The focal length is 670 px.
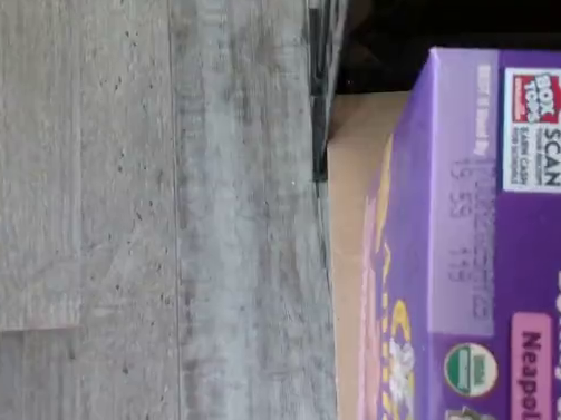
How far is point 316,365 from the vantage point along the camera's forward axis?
39.5 centimetres

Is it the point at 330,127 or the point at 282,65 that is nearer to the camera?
the point at 330,127

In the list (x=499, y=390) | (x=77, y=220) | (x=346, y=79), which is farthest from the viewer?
(x=77, y=220)

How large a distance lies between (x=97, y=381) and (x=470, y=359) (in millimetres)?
310

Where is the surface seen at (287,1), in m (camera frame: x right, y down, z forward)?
(0.004, -0.131, 0.427)

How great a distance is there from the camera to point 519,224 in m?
0.130

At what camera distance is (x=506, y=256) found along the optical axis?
130mm

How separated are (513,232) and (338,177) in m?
0.208

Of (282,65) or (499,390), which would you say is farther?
(282,65)

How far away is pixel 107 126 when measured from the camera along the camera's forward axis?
1.364 ft

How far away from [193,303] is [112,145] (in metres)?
0.109

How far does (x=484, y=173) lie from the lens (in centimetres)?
13.2

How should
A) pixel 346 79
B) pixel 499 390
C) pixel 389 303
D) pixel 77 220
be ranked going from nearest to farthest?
pixel 499 390
pixel 389 303
pixel 346 79
pixel 77 220

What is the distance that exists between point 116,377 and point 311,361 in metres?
0.114

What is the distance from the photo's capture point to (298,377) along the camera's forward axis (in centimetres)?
39.4

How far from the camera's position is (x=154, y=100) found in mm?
418

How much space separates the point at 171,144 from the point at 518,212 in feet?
1.010

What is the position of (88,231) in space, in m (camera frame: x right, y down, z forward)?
(-0.115, 0.013, 0.406)

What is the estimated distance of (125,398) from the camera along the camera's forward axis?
39.2cm

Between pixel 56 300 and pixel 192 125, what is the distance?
132 millimetres

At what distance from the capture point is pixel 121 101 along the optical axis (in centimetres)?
41.8

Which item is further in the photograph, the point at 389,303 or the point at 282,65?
the point at 282,65

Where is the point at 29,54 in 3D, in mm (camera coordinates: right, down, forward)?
(-155, -96, 422)
